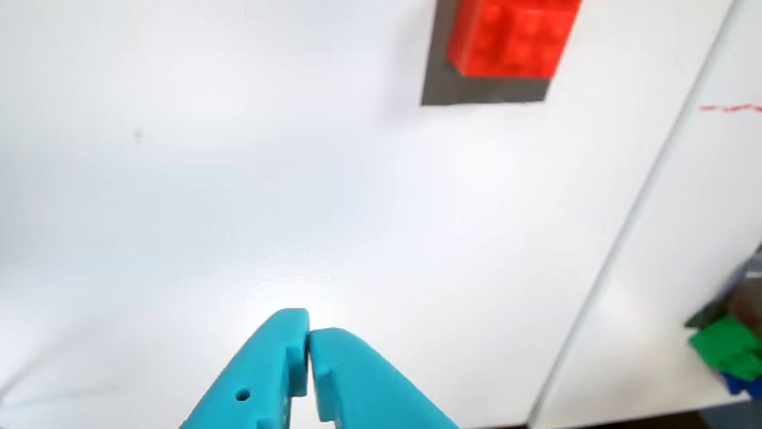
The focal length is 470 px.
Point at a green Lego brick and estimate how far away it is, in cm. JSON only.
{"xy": [727, 346], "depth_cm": 27.4}
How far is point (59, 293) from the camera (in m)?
0.202
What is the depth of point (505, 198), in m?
0.205
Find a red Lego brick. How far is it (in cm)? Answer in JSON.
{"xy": [518, 7], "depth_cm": 13.3}
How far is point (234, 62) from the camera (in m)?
0.154
